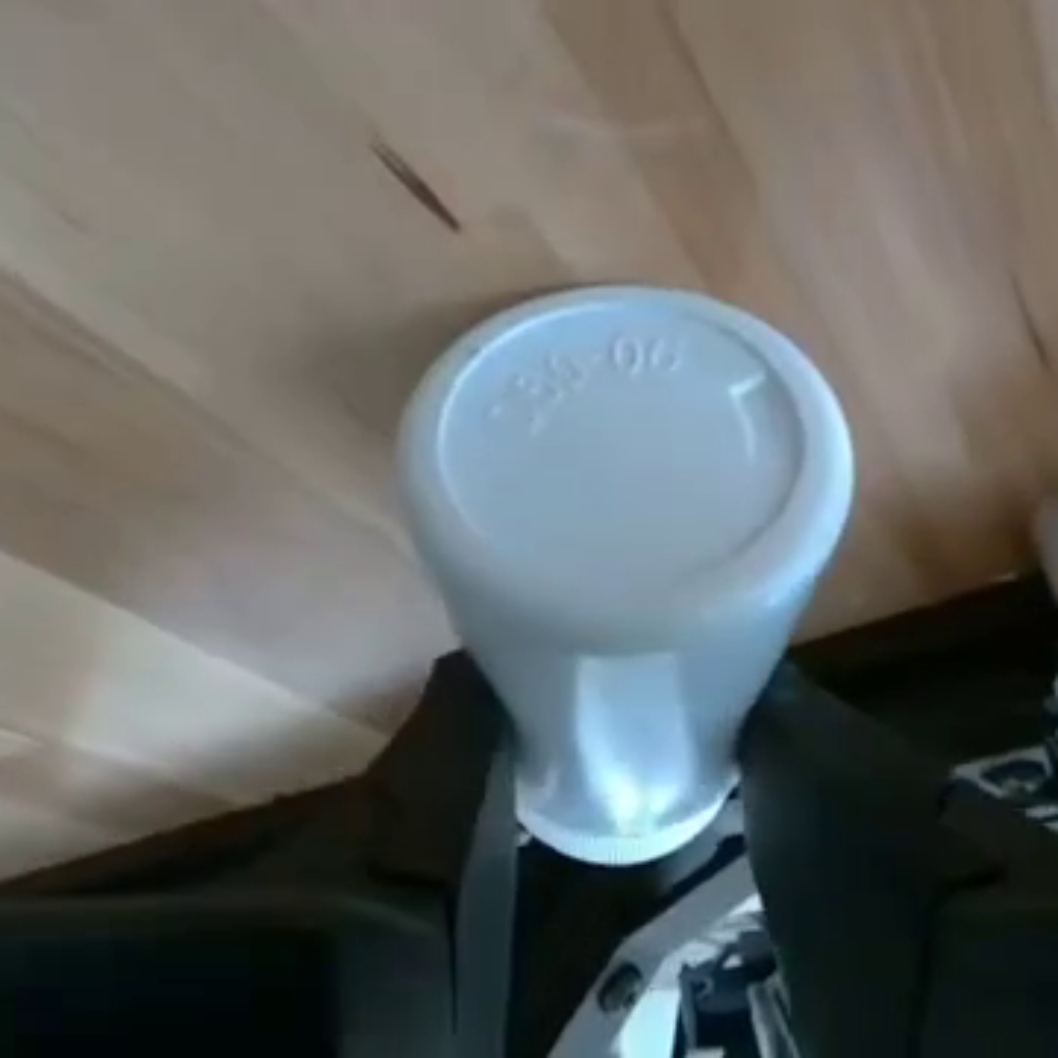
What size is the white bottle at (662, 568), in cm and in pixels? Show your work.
True size: about 5.1 cm
Opposite edges: (559, 294), (734, 758)
Apparent size = sqrt((734 - 559)^2 + (758 - 294)^2) = 496 px
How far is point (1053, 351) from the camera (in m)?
0.113
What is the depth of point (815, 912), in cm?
7.8
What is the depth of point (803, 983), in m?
0.082
